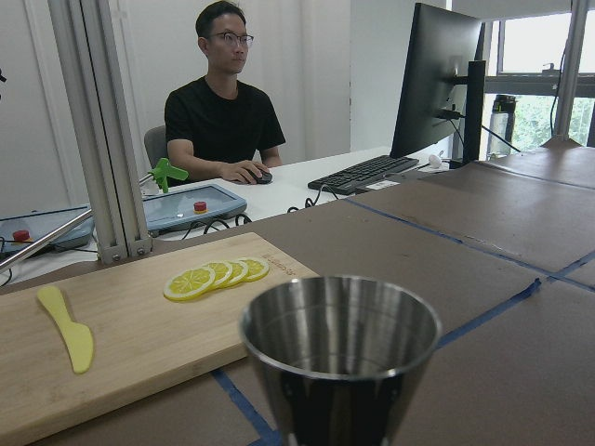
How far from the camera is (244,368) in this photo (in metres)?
0.380

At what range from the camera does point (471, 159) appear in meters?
1.129

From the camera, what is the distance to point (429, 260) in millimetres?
566

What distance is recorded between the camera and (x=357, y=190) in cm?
111.5

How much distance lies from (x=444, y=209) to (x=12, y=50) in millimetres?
2150

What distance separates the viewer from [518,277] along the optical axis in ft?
1.697

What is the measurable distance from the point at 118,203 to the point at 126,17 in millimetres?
2065

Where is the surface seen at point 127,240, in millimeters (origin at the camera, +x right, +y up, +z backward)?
(-229, -20, -582)

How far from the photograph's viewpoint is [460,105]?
1239 millimetres

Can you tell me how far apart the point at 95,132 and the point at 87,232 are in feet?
1.522

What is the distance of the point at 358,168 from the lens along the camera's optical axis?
138.8 centimetres

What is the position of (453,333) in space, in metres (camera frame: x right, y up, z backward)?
(0.150, -0.104, -0.418)

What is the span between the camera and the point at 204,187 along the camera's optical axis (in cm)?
120.4

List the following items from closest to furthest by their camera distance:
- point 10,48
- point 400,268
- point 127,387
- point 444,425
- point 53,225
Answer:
point 444,425, point 127,387, point 400,268, point 53,225, point 10,48

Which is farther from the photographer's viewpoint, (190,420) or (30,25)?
(30,25)

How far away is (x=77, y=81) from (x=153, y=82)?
205.7 centimetres

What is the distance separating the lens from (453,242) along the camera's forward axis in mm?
621

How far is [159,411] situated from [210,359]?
5.7 centimetres

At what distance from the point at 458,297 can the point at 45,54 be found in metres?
2.292

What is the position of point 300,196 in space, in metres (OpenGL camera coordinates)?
(0.007, 0.080, -1.197)

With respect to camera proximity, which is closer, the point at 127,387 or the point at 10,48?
the point at 127,387

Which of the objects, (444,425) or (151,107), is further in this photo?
(151,107)

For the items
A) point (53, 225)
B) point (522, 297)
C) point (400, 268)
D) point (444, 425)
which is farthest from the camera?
point (53, 225)
